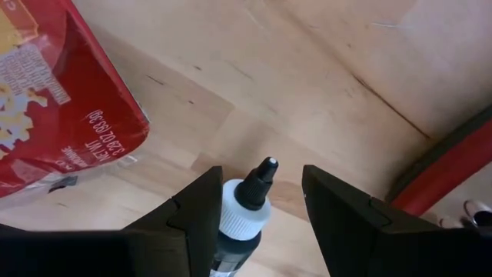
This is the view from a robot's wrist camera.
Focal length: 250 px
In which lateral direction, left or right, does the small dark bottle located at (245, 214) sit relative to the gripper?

left

